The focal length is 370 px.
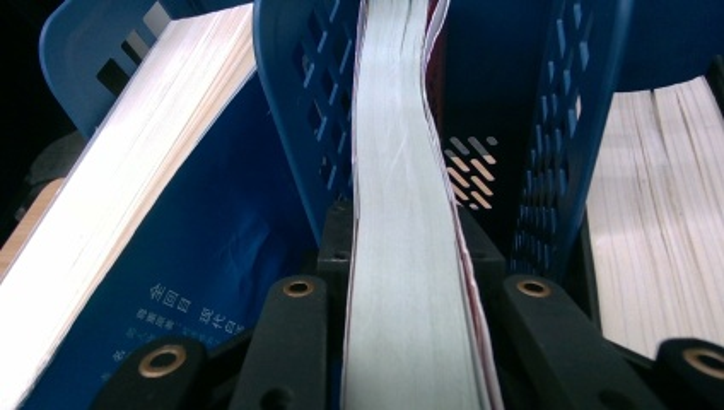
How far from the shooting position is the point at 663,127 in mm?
119

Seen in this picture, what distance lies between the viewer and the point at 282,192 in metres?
0.17

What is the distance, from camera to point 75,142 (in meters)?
1.56

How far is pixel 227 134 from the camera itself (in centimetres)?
12.6

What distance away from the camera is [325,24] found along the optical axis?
0.13 meters

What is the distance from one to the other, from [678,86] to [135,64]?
0.20 meters

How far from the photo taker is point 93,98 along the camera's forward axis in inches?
5.39

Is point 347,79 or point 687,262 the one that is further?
point 347,79

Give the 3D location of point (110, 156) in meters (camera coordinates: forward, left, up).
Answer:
(0.124, 0.085, 0.017)

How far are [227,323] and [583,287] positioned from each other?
12.1 centimetres

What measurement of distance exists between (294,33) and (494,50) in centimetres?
10.3

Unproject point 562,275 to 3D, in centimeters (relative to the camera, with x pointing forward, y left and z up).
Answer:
(11.7, -6.4, -2.2)

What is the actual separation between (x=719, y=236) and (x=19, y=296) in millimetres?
187

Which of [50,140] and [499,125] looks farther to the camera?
[50,140]

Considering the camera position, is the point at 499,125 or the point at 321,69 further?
the point at 499,125

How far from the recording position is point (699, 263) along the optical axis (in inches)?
3.71

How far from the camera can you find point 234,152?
5.15 inches
